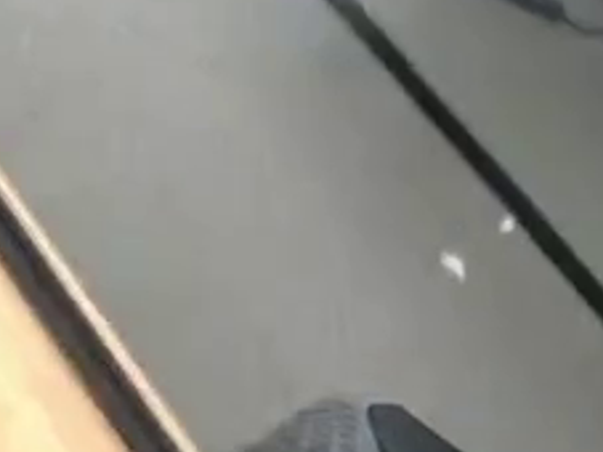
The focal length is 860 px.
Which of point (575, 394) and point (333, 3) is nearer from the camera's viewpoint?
point (575, 394)

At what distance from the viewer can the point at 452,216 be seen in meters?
1.771

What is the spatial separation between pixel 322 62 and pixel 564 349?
2.557ft

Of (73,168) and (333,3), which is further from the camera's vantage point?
(333,3)

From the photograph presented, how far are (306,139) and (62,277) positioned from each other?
4.194 feet

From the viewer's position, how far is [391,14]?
6.597 feet

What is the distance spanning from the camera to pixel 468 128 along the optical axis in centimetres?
190.2

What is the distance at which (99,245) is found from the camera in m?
1.511

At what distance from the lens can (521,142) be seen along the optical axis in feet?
6.324

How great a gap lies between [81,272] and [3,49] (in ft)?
1.642

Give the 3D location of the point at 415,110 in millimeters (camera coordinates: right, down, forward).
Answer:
(244, -245, 1885)

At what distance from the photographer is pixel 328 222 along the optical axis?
167.8 centimetres

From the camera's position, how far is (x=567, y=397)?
163.3 centimetres

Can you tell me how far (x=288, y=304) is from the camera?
5.120ft

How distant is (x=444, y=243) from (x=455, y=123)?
30.7cm

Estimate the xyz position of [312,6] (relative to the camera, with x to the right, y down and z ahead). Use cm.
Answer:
(2.2, -48.2, 195.0)

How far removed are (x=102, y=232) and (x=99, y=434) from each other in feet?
3.528

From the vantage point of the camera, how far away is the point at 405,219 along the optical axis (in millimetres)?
1734

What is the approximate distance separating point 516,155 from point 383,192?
1.151ft

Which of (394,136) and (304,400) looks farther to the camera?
(394,136)

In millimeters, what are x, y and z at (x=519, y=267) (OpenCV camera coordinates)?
(440, 86, 1754)
